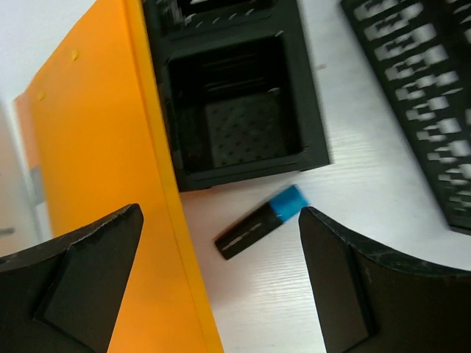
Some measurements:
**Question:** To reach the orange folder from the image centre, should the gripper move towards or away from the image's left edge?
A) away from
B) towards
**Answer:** B) towards

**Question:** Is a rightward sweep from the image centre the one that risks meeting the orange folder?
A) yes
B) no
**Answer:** B) no

